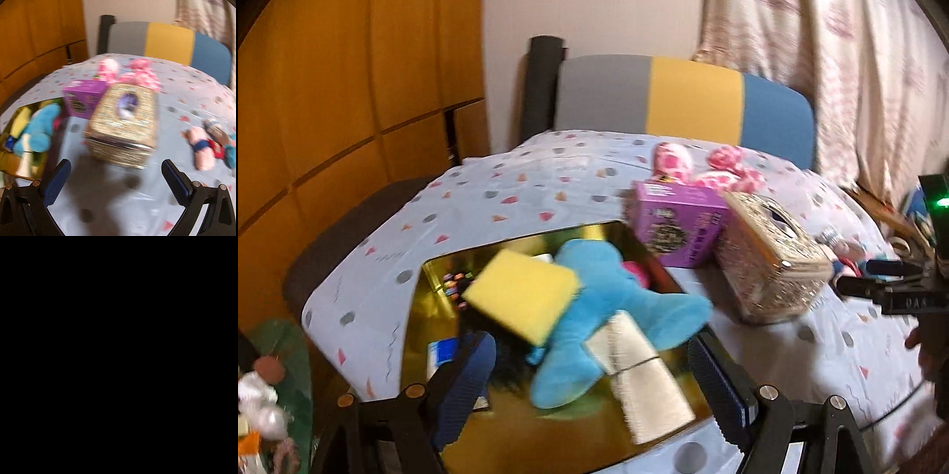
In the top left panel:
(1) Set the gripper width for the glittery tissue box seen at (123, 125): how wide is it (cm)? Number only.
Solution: 11.3
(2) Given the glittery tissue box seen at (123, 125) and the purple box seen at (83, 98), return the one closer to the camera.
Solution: glittery tissue box
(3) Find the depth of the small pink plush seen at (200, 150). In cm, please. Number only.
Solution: 21.3
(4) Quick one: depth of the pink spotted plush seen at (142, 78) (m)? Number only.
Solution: 0.241
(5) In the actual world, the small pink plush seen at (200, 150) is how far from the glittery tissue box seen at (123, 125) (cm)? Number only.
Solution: 21.2
